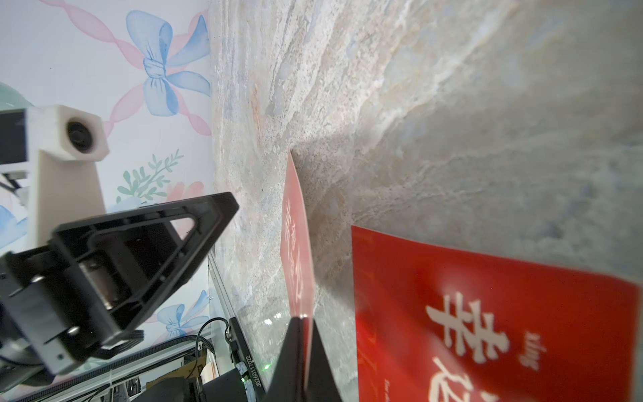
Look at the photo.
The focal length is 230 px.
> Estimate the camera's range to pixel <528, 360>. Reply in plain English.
The camera is separated from pixel <528, 360> by 2.7 inches.
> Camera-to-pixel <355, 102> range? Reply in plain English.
The camera depth at pixel <355, 102> is 4.6 inches.
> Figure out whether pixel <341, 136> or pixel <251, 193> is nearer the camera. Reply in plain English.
Between pixel <251, 193> and pixel <341, 136>, the one closer to the camera is pixel <341, 136>.
